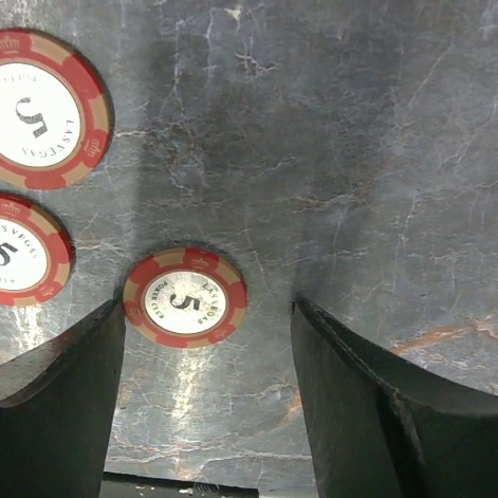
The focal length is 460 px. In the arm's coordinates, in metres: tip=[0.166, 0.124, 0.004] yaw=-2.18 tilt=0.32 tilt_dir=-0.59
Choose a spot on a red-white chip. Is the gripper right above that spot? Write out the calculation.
Red-white chip: pixel (3, 242)
Going straight down, the gripper lands at: (206, 306)
Error right in the picture ≈ -0.060 m
Error up in the picture ≈ 0.025 m
Picture right, in the arm's axes = (cos(yaw), sin(yaw)) = (cos(-2.18), sin(-2.18)) = (-0.572, -0.820)
Picture up, in the arm's axes = (-sin(yaw), cos(yaw)) = (0.820, -0.572)
Move = error right × picture right + error up × picture up = -0.060 × (-0.572, -0.820) + 0.025 × (0.820, -0.572) = (0.055, 0.035) m
Goal = tip + move = (0.166, 0.124) + (0.055, 0.035) = (0.221, 0.159) m
Distance to move = √(0.055² + 0.035²) = 0.065 m
Lined up (within 0.02 m)? 0.065 ≥ 0.02, so no
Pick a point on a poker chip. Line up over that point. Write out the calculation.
Poker chip: pixel (24, 90)
Going straight down, the gripper lands at: (206, 306)
Error right in the picture ≈ -0.044 m
Error up in the picture ≈ 0.069 m
Picture right, in the arm's axes = (cos(yaw), sin(yaw)) = (cos(-2.18), sin(-2.18)) = (-0.572, -0.820)
Picture up, in the arm's axes = (-sin(yaw), cos(yaw)) = (0.820, -0.572)
Move = error right × picture right + error up × picture up = -0.044 × (-0.572, -0.820) + 0.069 × (0.820, -0.572) = (0.082, -0.003) m
Goal = tip + move = (0.166, 0.124) + (0.082, -0.003) = (0.248, 0.121) m
Distance to move = √(0.082² + (-0.003)²) = 0.082 m
Already lined up (within 0.02 m)? 0.082 ≥ 0.02, so no
